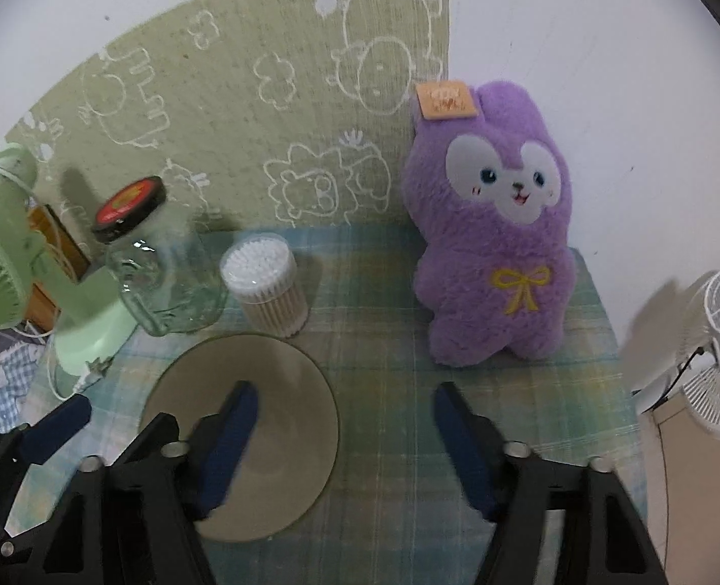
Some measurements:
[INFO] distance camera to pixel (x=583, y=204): 276 millimeters.
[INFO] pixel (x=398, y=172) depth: 282 millimeters.
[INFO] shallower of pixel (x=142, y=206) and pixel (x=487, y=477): Pixel (x=487, y=477).
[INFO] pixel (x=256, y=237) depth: 236 millimeters.
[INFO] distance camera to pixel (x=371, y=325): 261 millimeters.
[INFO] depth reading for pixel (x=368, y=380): 229 millimeters.
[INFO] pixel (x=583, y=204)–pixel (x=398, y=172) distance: 216 millimeters.
